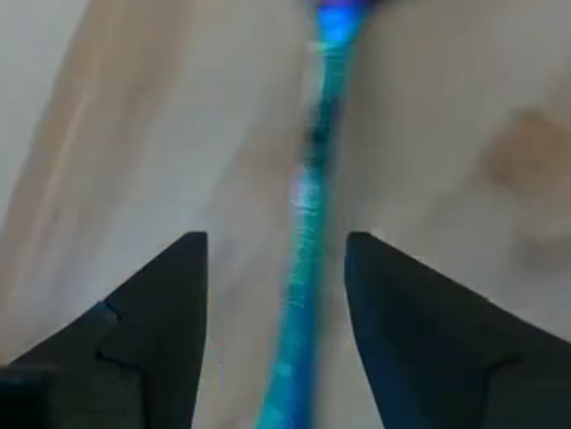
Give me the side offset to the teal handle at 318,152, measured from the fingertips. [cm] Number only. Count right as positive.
1.0
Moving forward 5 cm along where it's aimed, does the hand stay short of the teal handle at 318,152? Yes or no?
no
